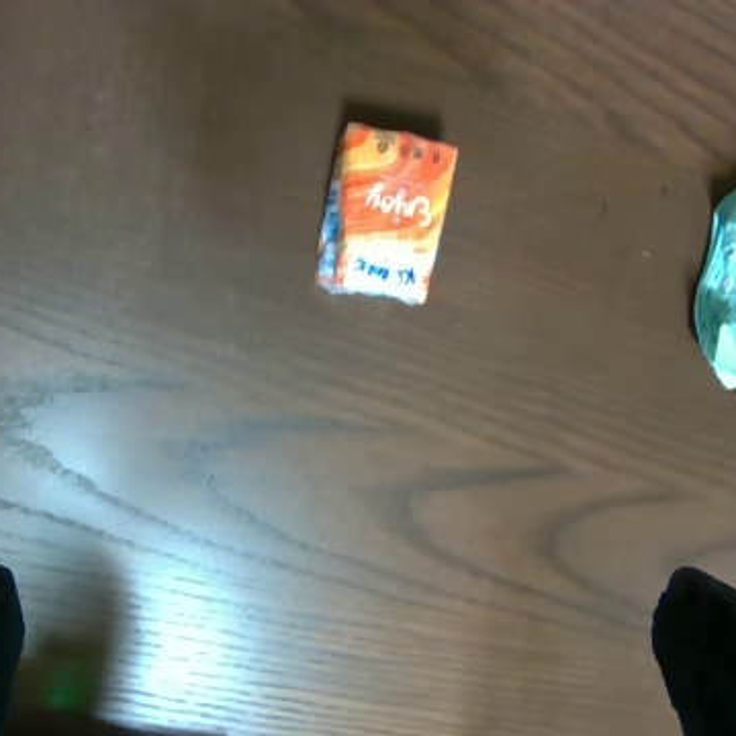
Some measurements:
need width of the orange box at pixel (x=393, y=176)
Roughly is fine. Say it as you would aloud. two inches
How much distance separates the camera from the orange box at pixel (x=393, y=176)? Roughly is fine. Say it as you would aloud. twelve inches
